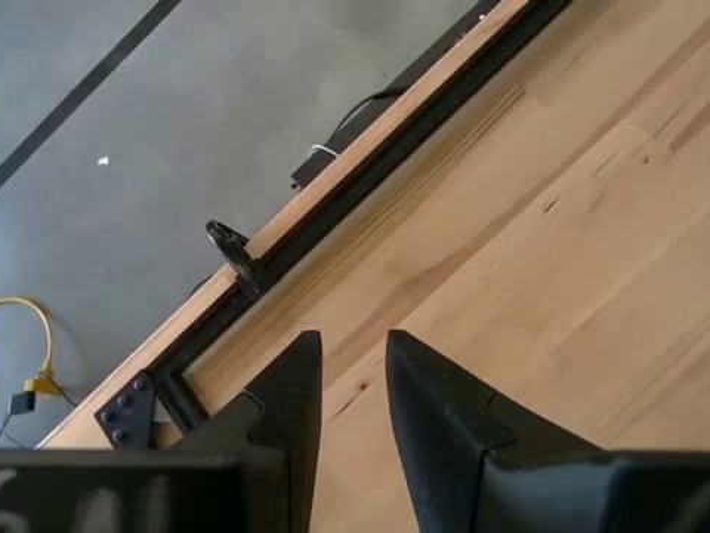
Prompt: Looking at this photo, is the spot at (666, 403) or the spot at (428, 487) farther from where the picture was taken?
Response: spot at (666, 403)

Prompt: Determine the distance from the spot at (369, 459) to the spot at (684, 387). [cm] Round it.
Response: 22

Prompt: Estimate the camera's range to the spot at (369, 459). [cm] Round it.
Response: 37

